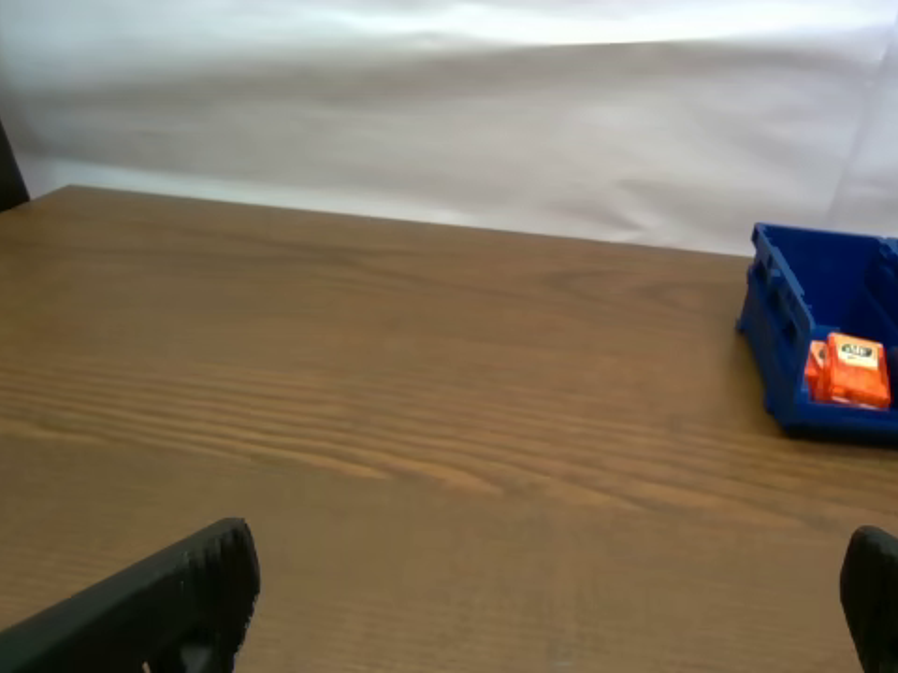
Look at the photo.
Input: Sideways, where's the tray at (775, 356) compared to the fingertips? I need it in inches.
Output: Lining my fingers up with the tray at (775, 356) takes a sideways move of 5.4 in right.
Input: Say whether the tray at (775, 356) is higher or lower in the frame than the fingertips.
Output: The tray at (775, 356) is higher in the frame.
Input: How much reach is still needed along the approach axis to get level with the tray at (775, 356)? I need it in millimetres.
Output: The along-axis distance from the fingertips to the tray at (775, 356) works out to 285 mm.
